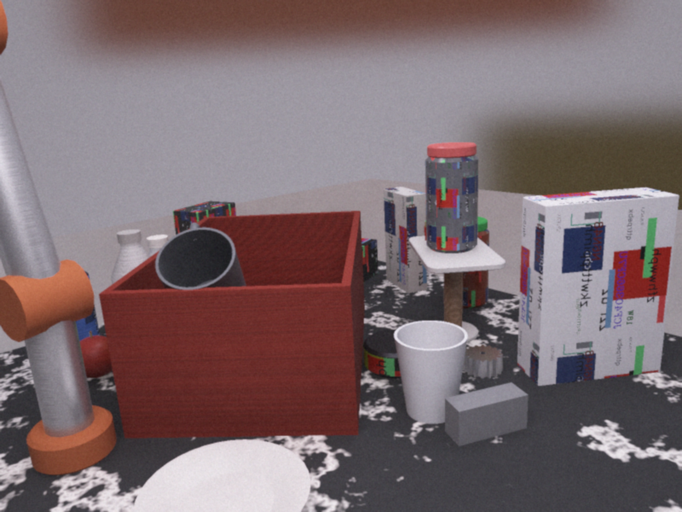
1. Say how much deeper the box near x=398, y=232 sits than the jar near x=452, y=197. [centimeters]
27.0
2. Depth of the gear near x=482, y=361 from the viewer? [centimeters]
71.0
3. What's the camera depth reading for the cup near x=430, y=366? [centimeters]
59.5
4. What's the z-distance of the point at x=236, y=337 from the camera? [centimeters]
58.8
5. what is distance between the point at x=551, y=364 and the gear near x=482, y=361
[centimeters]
8.0
